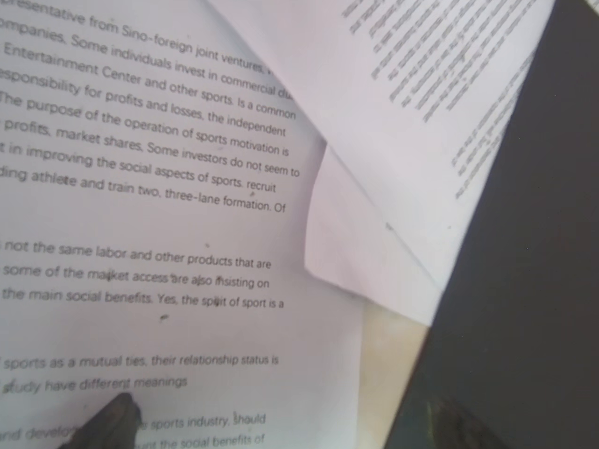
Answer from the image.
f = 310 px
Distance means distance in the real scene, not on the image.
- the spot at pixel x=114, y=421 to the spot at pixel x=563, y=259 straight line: 19.6cm
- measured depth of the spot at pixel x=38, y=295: 8.4cm
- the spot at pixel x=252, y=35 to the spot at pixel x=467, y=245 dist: 11.5cm
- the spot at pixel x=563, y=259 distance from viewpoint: 15.9cm
